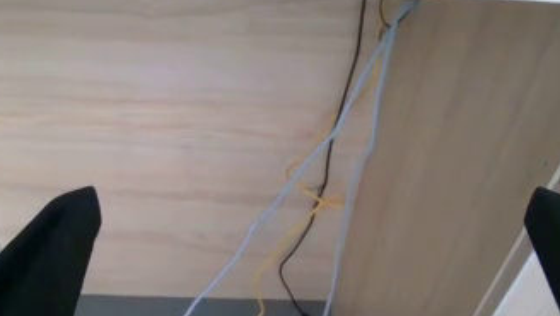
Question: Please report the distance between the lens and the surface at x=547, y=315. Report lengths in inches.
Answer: 18.7 in

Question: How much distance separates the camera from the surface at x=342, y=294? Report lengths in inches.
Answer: 45.3 in

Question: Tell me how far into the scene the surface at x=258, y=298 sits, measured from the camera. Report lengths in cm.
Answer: 130.3 cm

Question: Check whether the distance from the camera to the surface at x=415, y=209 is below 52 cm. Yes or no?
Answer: No

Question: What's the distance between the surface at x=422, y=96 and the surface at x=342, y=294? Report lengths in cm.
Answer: 55.1 cm

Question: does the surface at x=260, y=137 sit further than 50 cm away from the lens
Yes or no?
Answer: Yes

